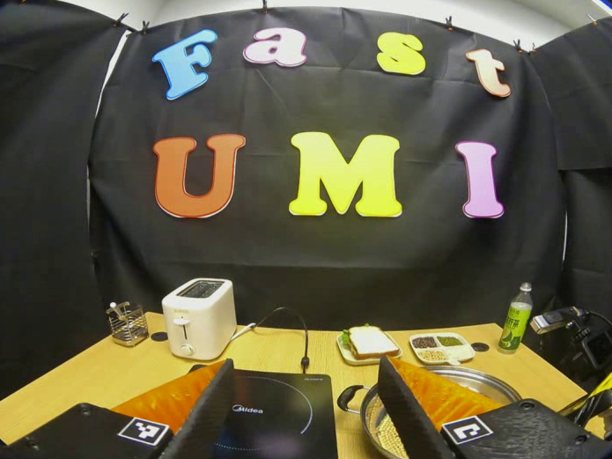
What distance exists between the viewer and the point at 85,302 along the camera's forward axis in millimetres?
700

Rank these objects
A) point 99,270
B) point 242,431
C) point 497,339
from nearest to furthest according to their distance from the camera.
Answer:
point 242,431 → point 497,339 → point 99,270

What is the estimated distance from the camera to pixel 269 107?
2.722 feet

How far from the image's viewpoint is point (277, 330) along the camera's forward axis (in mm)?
736

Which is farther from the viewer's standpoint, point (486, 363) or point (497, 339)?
point (497, 339)

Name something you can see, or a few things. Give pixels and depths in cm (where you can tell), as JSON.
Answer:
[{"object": "cooktop", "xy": [270, 441], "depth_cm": 26.9}, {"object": "pot", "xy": [491, 381]}, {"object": "small wire rack", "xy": [128, 322]}]

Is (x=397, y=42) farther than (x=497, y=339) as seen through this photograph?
Yes

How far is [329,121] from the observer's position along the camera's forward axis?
835 mm

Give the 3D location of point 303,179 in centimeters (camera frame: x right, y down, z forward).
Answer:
(-0.8, -17.2, 83.4)

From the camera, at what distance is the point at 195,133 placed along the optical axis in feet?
2.68

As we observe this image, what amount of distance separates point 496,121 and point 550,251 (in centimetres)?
58.4

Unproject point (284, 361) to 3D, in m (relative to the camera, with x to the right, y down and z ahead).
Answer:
(-0.049, 0.336, 0.569)

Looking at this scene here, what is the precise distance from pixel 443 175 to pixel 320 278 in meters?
0.54

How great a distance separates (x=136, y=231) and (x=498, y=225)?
1.20m

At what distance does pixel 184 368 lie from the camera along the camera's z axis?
48.8 cm

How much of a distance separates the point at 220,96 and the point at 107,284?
0.83 metres

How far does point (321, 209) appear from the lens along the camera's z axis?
83.6cm

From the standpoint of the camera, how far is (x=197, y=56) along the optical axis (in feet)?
2.65
